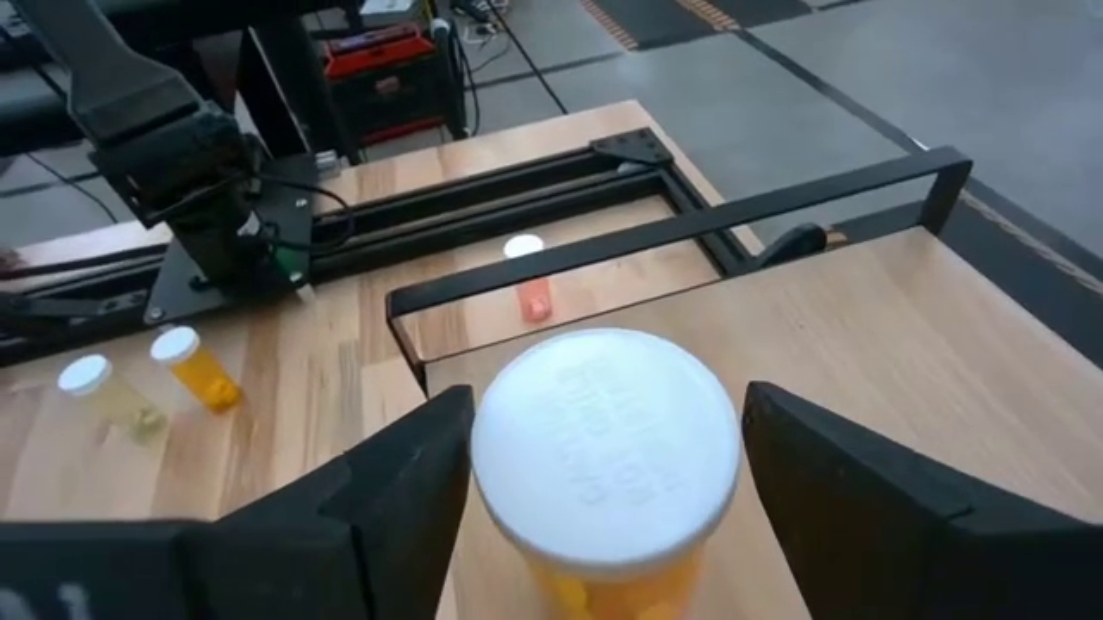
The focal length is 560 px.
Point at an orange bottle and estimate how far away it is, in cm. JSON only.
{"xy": [607, 464], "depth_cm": 8.9}
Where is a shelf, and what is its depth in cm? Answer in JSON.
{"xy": [898, 328], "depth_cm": 18.1}
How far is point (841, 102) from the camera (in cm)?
227.9
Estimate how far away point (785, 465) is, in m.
0.089
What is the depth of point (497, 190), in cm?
51.3
